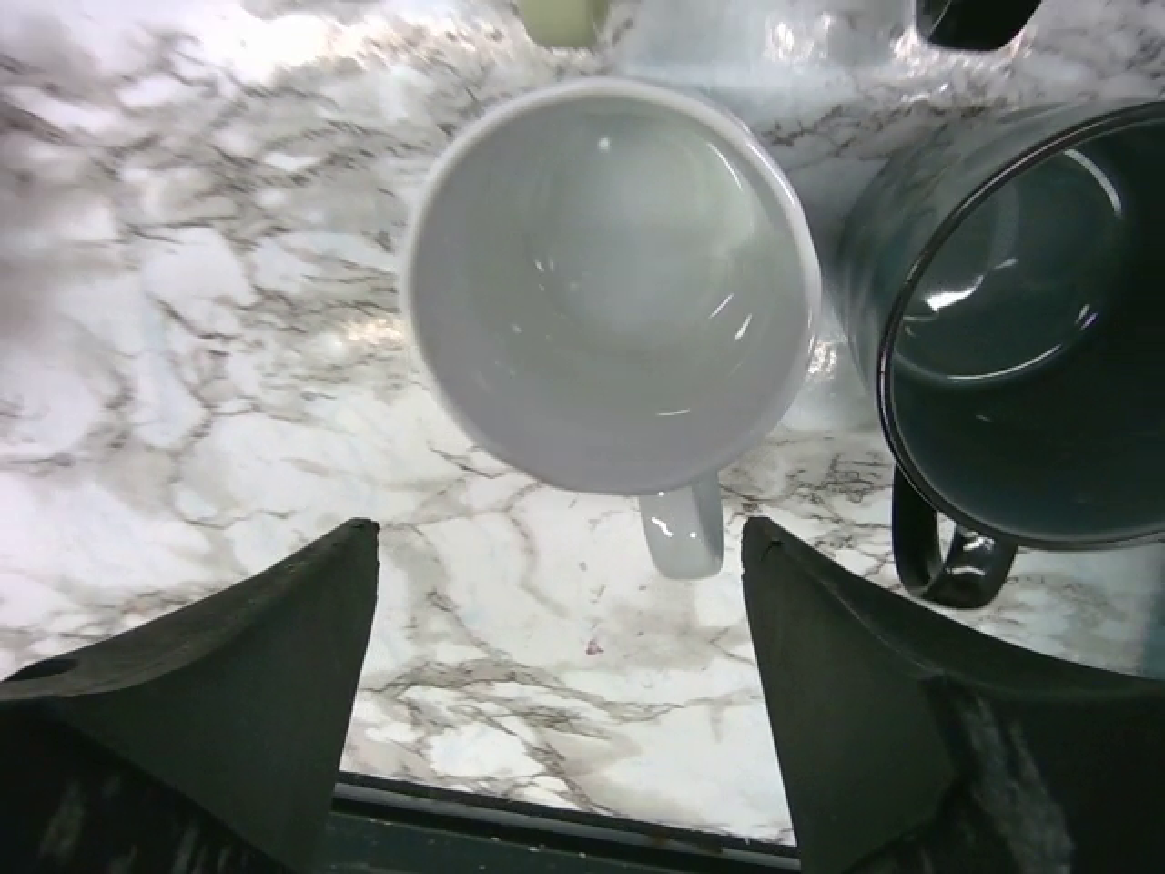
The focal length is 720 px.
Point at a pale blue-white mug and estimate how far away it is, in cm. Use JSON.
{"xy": [608, 281], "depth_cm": 23.4}
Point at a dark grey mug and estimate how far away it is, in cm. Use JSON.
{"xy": [1020, 345], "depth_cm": 21.3}
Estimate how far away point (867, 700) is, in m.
0.082
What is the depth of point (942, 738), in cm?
6.4
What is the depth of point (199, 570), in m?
0.321
